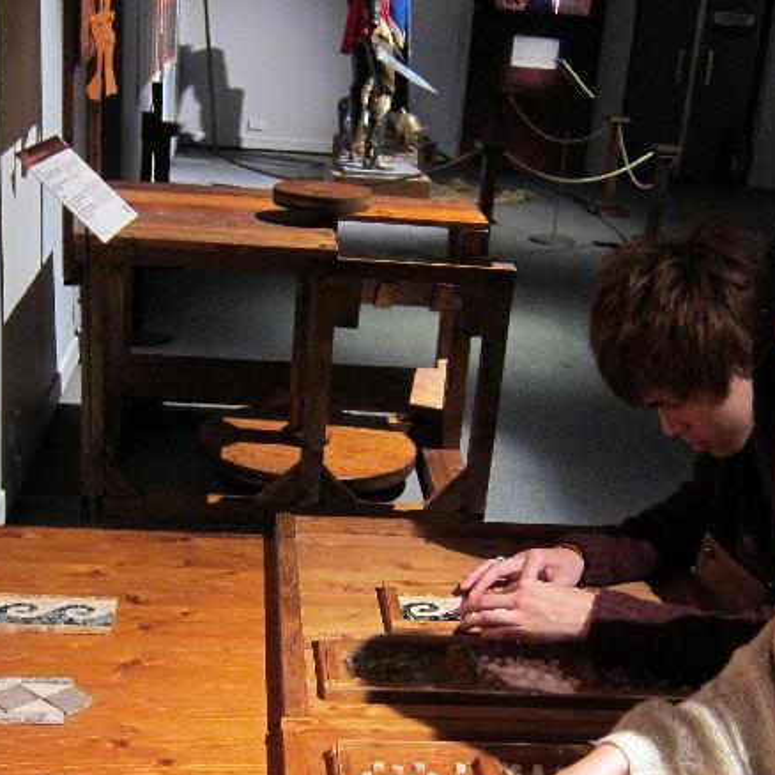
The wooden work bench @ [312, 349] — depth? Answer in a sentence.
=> I'd estimate 378cm.
